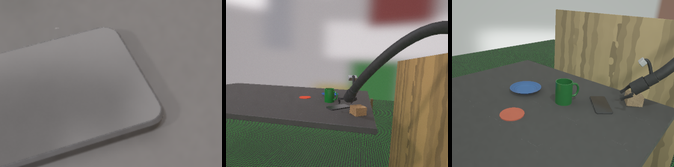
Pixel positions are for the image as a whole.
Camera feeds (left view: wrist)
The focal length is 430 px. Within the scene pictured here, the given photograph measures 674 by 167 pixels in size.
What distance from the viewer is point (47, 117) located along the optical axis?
0.712ft

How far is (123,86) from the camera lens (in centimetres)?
23.3

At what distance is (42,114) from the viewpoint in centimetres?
21.8

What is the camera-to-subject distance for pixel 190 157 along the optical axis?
22.0 cm

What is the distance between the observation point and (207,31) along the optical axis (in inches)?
10.81
